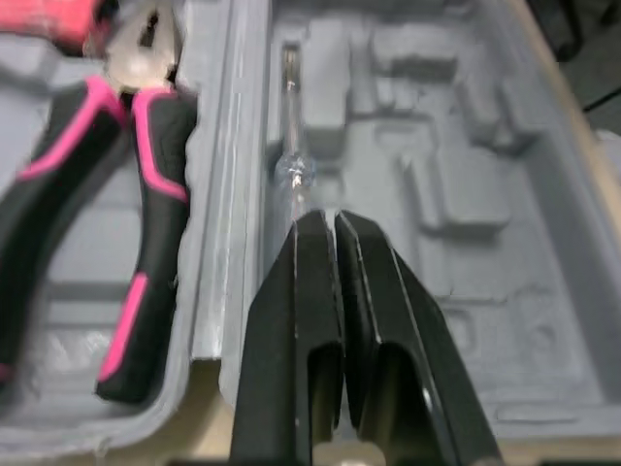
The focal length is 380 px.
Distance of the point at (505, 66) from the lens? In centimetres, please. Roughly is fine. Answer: around 16cm
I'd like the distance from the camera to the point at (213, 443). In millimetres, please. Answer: around 94mm
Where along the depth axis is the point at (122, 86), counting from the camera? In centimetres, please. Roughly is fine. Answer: around 14cm
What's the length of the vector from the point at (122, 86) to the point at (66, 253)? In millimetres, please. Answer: around 65mm
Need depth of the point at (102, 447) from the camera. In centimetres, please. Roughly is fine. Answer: around 8cm
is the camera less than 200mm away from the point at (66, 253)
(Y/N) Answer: Y
